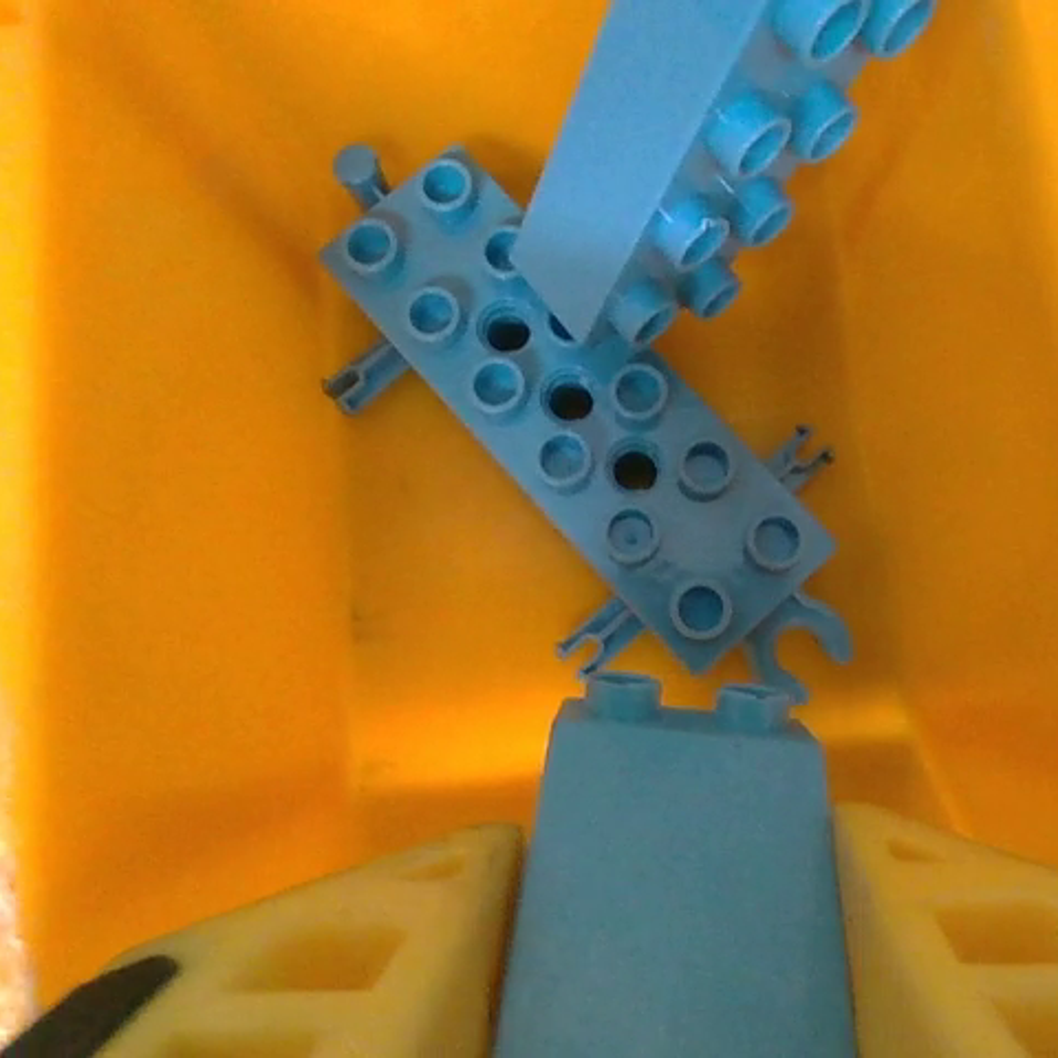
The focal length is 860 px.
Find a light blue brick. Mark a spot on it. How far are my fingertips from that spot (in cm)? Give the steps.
Where the fingertips would meet: at (667, 856), depth ≈ 9.3 cm
Light blue brick: at (613, 446), depth ≈ 14.0 cm
Ahead = object depth − fingertip depth = 14.0 − 9.3 = 4.7 cm
Right of the fingertips ≈ -0.8 cm
Down from the fingertips ≈ -4.9 cm
Total distance = √(ahead² + right² + down²) = √(4.7² + (-0.8)² + (-4.9)²) = 6.8 cm
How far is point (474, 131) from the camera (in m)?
0.149
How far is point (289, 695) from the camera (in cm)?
13.5
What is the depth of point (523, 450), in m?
0.140
